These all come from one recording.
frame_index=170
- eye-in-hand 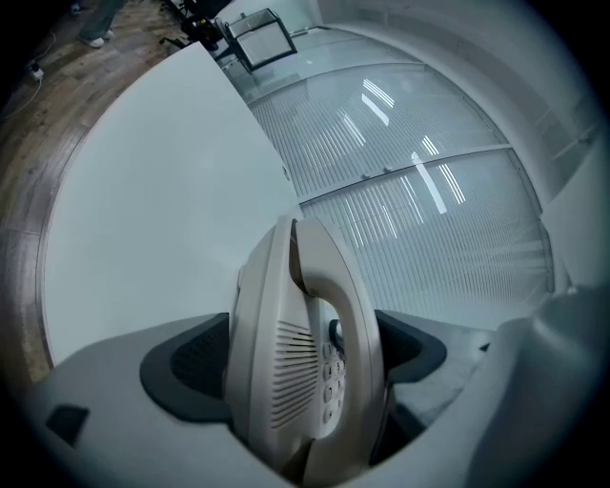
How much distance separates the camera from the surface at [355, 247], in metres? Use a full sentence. The camera sees the surface at [355, 247] at a depth of 0.588 metres.
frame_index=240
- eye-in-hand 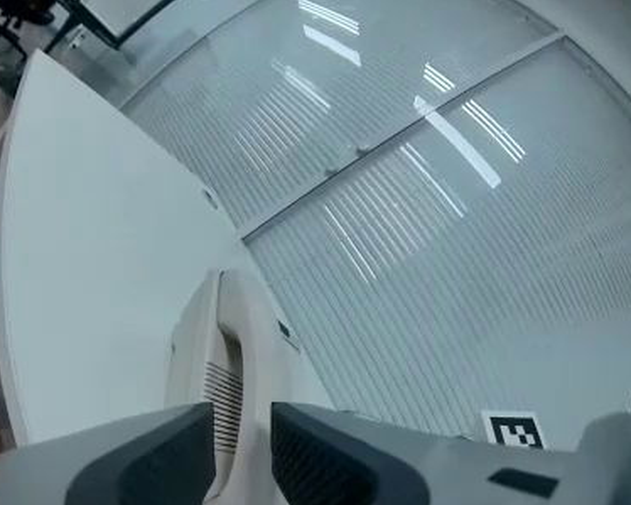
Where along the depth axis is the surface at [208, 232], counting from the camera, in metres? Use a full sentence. The estimated depth of the surface at [208, 232] from the camera is 0.469 metres.
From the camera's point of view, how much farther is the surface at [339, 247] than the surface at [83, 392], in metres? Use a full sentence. The additional distance from the camera to the surface at [339, 247], beyond the surface at [83, 392], is 0.612 metres.
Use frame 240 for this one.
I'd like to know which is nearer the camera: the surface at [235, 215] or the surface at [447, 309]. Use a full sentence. Of the two, the surface at [235, 215] and the surface at [447, 309], the one nearest the camera is the surface at [447, 309].
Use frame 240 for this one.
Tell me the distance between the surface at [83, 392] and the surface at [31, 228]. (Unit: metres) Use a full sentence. From the surface at [83, 392] to the surface at [31, 228] it is 0.121 metres.
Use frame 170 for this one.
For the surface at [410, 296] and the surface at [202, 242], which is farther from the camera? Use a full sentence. Measured from the camera, the farther of the surface at [410, 296] and the surface at [202, 242] is the surface at [410, 296].
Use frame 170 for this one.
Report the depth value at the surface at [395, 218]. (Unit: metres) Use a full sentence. The depth of the surface at [395, 218] is 0.556 metres.
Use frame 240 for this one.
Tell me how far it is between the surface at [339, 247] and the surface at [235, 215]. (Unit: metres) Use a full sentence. Between the surface at [339, 247] and the surface at [235, 215], the distance is 0.327 metres.
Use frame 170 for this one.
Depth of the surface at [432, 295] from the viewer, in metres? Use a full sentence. The surface at [432, 295] appears at a camera distance of 0.475 metres.
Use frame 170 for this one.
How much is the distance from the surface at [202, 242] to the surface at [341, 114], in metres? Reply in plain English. Straight-line distance, the surface at [202, 242] to the surface at [341, 114]: 0.980 metres.
